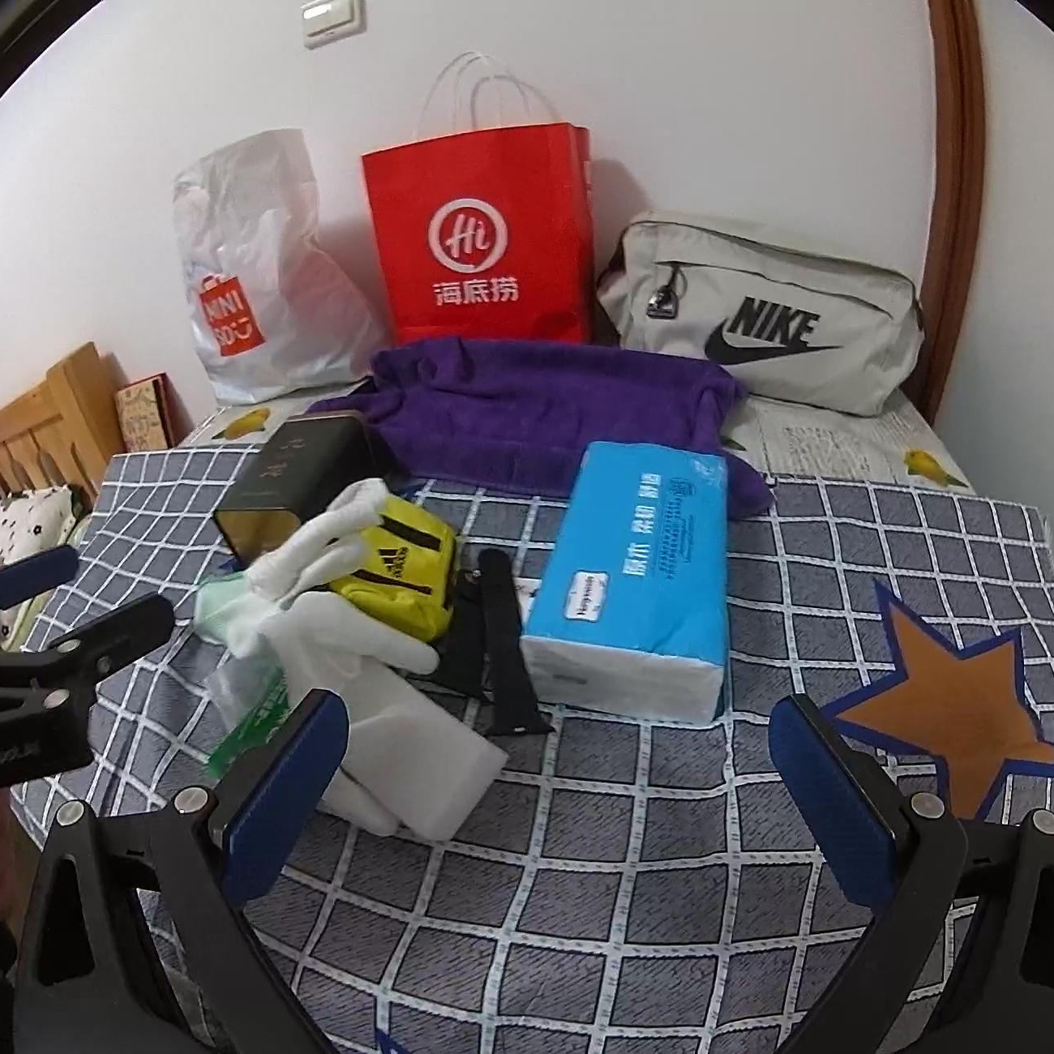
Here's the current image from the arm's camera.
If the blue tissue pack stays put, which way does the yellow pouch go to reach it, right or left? Right
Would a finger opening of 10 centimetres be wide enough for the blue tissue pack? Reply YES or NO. YES
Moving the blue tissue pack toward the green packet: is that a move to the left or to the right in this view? Left
